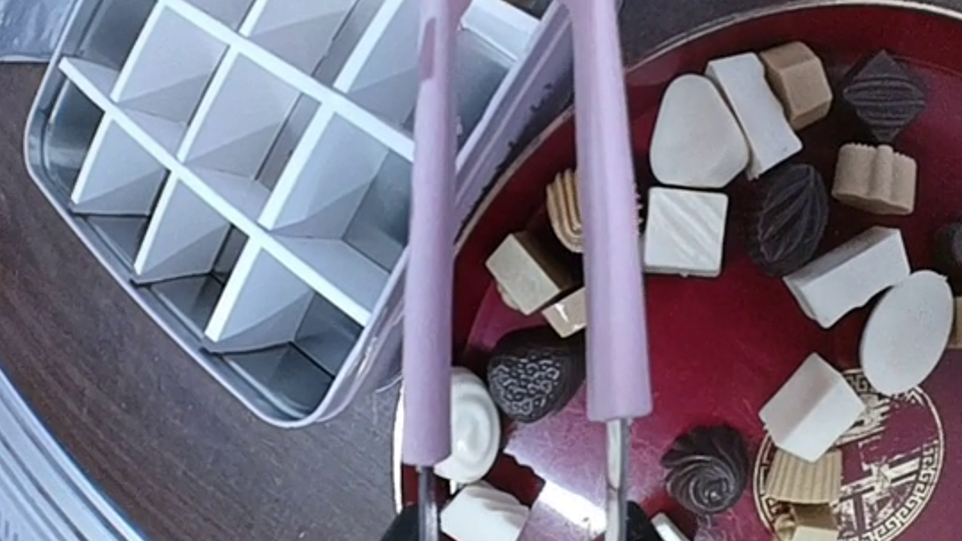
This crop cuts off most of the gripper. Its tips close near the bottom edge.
[request] Distance of the red plate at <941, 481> from the gripper fingertips?
[reply] 16.8 cm away.
[request] For alignment with the chocolate at <791, 213>, what lateral step should the arm take?
[reply] My estimate is 8.0 cm right.
[request] Approach-axis distance from fingertips to the chocolate at <791, 213>, please.
[reply] 8.8 cm or so.
